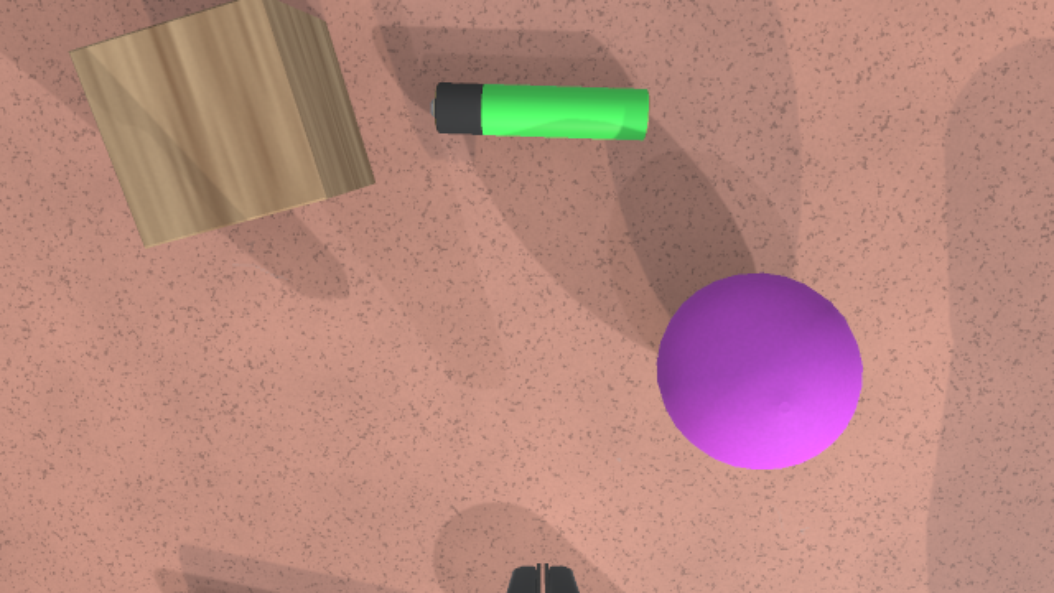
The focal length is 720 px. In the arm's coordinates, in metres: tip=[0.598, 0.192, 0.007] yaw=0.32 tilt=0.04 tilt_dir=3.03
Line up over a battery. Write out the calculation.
Battery: pixel (540, 111)
Going straight down, the gripper lands at: (546, 489)
Error right in the picture: about 0.000 m
Error up in the picture: about 0.091 m
Picture right, in the arm's axes = (cos(yaw), sin(yaw)) = (cos(0.32), sin(0.32)) = (0.949, 0.315)
Picture up, in the arm's axes = (-sin(yaw), cos(yaw)) = (-0.315, 0.949)
Move = error right * picture right + error up * picture up = 0.000 * (0.949, 0.315) + 0.091 * (-0.315, 0.949) = (-0.029, 0.086) m
Goal = tip + move = (0.598, 0.192) + (-0.029, 0.086) = (0.569, 0.278) m
Distance to move = sqrt((-0.029)^2 + 0.086^2) = 0.091 m
Lined up to begin with (within 0.02 m)? 0.091 >= 0.02, so no
